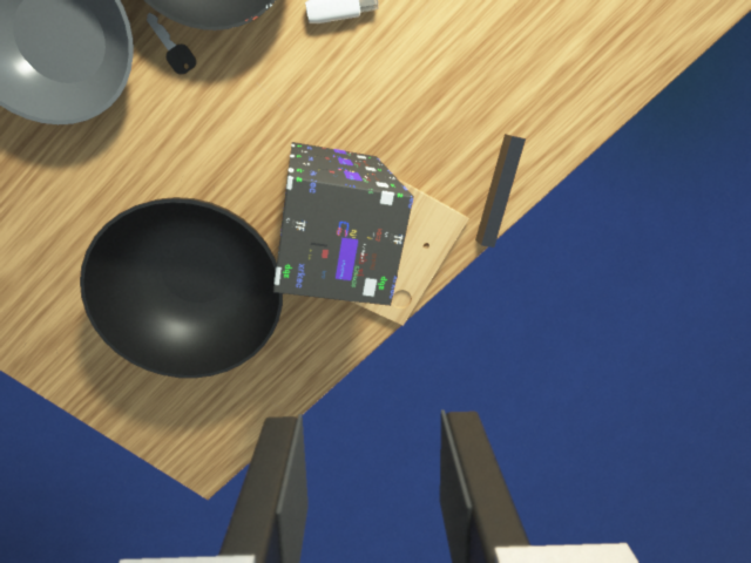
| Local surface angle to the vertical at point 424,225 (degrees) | 90 |
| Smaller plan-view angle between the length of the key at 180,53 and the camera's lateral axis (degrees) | 58 |
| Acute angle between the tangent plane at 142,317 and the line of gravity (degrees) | 42 |
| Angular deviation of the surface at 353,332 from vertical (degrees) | 90 |
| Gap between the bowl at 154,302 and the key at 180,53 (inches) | 3.8 |
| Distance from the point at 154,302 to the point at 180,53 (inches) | 8.3 |
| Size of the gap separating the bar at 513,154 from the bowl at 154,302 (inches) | 7.3 |
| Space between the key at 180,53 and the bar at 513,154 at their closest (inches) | 10.4 |
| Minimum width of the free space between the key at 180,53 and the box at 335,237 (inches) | 3.6 |
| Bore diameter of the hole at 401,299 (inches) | 0.8 |
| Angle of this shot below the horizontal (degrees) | 67 |
